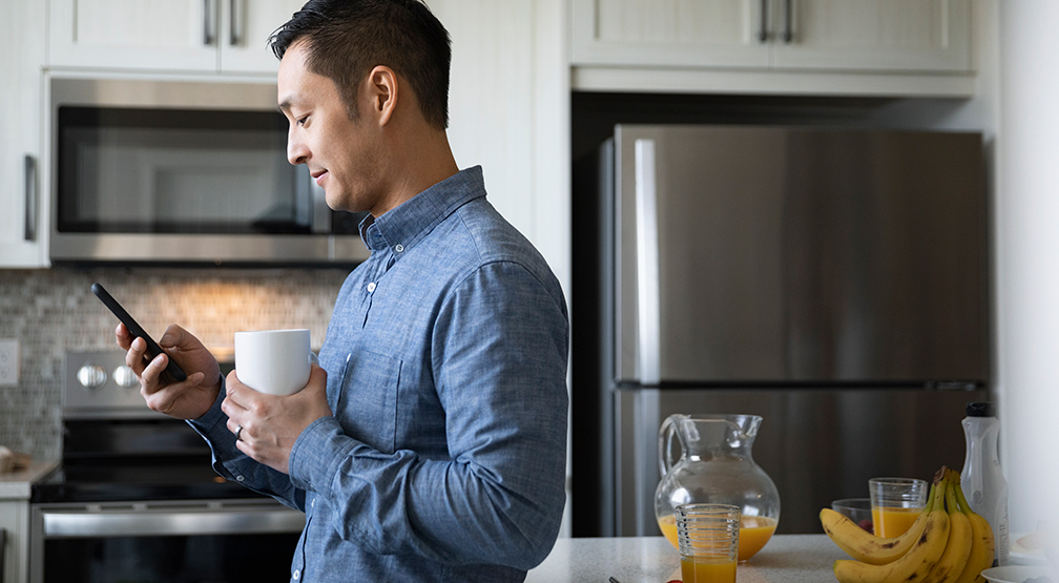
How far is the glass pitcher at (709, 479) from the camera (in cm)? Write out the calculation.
Edge pixels: (739, 414), (739, 561)
Actual size: about 20.5 cm
Apparent size = 561 - 414 = 147 px
Focal length: about 880 px
Distance from the camera = focal length * actual size / apparent size = 880 * 20.5 / 147 = 122.7 cm
